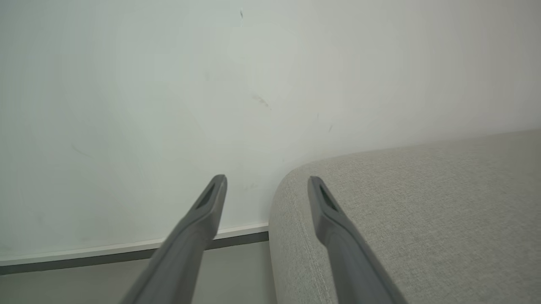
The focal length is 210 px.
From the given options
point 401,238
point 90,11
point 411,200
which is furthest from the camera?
point 90,11

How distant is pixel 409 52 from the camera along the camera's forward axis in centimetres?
42.9

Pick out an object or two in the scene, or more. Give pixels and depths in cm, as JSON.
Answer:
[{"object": "white wall", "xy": [211, 84], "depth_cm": 42.2}, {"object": "baseboard", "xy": [106, 253], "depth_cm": 59.3}, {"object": "seat", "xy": [422, 220], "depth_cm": 21.4}]

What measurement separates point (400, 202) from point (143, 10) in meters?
0.51

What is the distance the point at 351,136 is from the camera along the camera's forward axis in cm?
51.5

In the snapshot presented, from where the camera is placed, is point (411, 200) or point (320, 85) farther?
point (320, 85)

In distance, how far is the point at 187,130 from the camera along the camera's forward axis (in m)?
0.46

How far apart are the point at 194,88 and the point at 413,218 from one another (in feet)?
1.42

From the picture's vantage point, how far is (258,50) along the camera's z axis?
401 millimetres

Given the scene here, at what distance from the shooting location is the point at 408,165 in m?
0.30

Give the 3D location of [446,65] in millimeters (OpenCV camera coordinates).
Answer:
(407, -237, 446)

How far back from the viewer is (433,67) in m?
0.45

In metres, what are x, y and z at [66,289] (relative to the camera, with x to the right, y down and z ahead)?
(-0.562, 0.337, 0.541)

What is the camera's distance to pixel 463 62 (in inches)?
17.51

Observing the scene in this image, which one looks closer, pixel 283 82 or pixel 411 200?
pixel 411 200

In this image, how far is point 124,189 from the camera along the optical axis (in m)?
0.51

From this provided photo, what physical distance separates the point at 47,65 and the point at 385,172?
0.63 m

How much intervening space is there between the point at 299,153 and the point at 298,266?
0.33 metres
